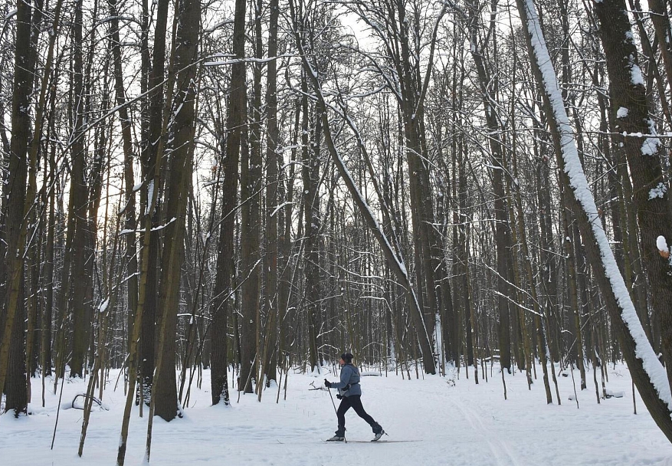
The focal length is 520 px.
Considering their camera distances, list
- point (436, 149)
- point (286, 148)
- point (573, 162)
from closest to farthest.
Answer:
point (573, 162), point (286, 148), point (436, 149)

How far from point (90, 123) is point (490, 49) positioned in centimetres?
1474

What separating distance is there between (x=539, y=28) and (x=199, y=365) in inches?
365

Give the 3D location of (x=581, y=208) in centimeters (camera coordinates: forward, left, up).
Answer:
(683, -323, 33)

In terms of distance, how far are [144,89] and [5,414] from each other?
6.03 meters

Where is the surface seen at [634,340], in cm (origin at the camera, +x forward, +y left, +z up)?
(624, -359, -129)

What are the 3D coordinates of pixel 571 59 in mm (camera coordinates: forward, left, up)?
(14066, -6399, 4721)

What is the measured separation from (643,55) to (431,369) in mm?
12547

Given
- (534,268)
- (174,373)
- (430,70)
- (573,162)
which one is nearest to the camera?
(573,162)

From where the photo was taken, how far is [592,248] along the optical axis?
6779mm

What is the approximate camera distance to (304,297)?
16545 mm

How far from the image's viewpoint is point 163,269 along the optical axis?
298 inches

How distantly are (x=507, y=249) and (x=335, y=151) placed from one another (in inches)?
375

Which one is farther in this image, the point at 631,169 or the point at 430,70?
the point at 430,70

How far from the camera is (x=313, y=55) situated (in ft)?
44.5

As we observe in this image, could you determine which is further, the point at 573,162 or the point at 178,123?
the point at 178,123

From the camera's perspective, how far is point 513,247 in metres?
11.4

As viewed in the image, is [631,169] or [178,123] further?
[178,123]

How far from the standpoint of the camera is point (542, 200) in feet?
55.2

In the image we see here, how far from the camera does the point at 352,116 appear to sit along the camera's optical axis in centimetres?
1842

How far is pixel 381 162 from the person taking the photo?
22.4m

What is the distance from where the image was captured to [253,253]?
11.7 metres

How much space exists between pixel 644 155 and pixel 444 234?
1497 cm
